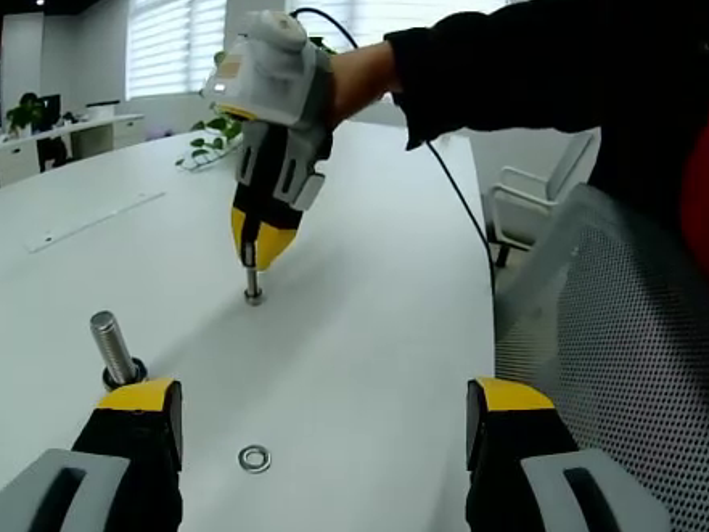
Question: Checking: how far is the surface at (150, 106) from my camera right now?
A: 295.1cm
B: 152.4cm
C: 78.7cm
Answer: A

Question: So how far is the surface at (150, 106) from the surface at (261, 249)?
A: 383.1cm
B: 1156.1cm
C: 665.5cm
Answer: A

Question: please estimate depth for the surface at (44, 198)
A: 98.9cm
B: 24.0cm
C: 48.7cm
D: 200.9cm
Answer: C

